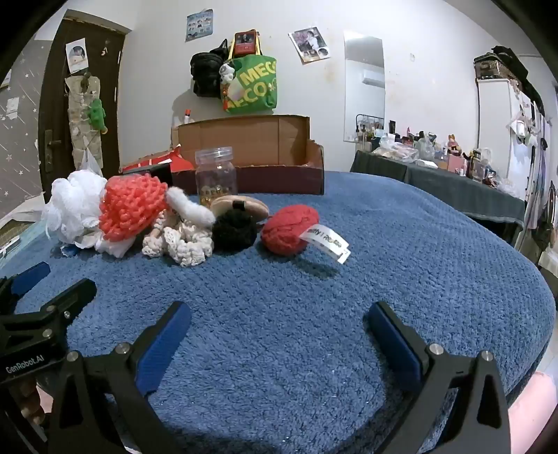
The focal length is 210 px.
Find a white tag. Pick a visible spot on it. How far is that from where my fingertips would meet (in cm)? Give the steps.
Where the fingertips would meet: pixel (281, 301), depth ≈ 12.9 cm
White tag: pixel (318, 235), depth ≈ 13.3 cm
Forward = object depth - fingertip depth = 13.3 - 12.9 = 0.4 cm
Right of the fingertips ≈ 2.3 cm
Down from the fingertips ≈ -4.1 cm
Distance = √(forward² + right² + down²) = √(0.4² + 2.3² + (-4.1)²) = 4.7 cm
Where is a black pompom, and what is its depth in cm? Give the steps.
Pixel: (235, 229)
Opposite edges: (212, 230), (257, 230)
Apparent size = 257 - 212 = 45 px
Physical size ≈ 3.5 cm
Depth = focal length × physical size / apparent size = 210 × 3.5 / 45 = 16.3 cm
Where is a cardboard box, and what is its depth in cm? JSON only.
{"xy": [276, 158], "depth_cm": 51.9}
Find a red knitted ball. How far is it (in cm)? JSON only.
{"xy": [283, 227], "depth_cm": 14.8}
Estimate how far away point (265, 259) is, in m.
0.155
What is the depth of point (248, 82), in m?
0.960
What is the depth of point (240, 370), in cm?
7.7
